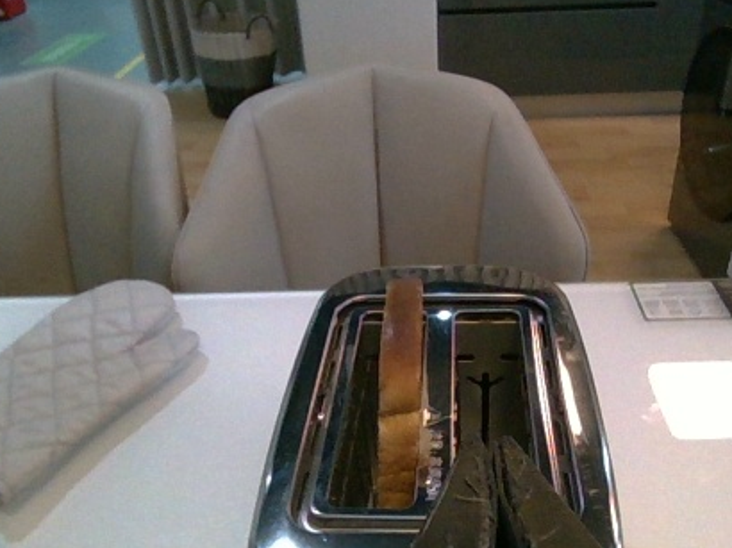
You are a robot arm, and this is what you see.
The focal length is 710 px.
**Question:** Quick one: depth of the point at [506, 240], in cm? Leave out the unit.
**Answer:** 88.7

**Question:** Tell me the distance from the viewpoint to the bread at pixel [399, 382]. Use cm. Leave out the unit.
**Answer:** 31.5

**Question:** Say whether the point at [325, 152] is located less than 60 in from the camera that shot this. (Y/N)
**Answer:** Y.

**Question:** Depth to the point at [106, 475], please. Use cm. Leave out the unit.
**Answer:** 57.4

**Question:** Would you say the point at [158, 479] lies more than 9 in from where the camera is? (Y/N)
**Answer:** Y.

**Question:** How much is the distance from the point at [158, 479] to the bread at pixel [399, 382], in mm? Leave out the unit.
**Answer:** 327

